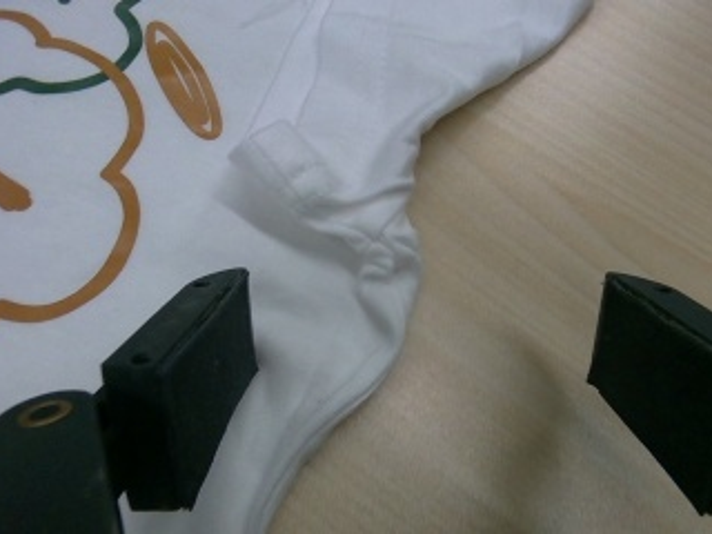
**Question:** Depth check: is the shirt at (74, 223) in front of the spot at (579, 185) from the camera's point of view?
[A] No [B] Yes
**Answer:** [B] Yes

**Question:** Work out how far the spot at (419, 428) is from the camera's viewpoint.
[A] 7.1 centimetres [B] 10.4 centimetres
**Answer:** [B] 10.4 centimetres

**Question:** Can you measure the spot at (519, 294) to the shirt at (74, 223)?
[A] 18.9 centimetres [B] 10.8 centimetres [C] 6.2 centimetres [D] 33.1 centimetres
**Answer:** [B] 10.8 centimetres

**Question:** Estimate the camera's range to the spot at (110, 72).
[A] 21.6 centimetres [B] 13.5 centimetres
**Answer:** [B] 13.5 centimetres

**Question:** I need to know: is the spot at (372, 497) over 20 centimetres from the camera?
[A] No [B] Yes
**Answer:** [A] No

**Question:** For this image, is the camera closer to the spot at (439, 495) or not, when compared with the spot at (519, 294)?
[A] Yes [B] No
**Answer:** [A] Yes

